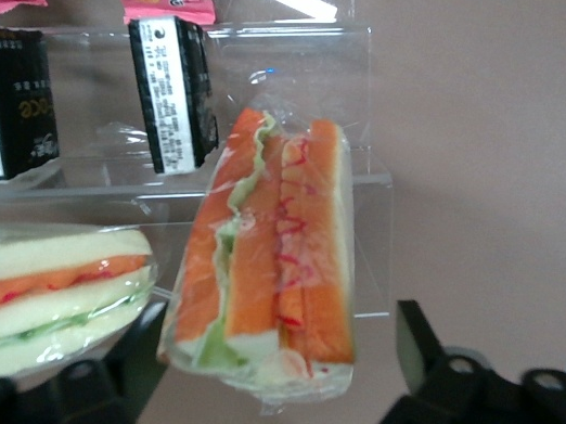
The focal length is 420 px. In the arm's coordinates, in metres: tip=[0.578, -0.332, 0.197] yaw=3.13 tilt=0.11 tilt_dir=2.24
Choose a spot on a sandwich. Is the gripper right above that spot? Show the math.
Sandwich: at (50, 288)
Spot straight below the gripper: (287, 307)
Gap right in the image ≈ -0.095 m
Gap up in the image ≈ 0.003 m
Image right, in the arm's axes = (cos(yaw), sin(yaw)) = (cos(3.13), sin(3.13)) = (-1.000, 0.012)
Image up, in the arm's axes = (-sin(yaw), cos(yaw)) = (-0.012, -1.000)
Move = gap right · image right + gap up · image up = -0.095 · (-1.000, 0.012) + 0.003 · (-0.012, -1.000) = (0.095, -0.004) m
Goal = tip + move = (0.578, -0.332) + (0.095, -0.004) = (0.673, -0.336) m
Distance to move = √(0.095² + (-0.004)²) = 0.095 m
Lined up (within 0.02 m)? 0.095 ≥ 0.02, so no
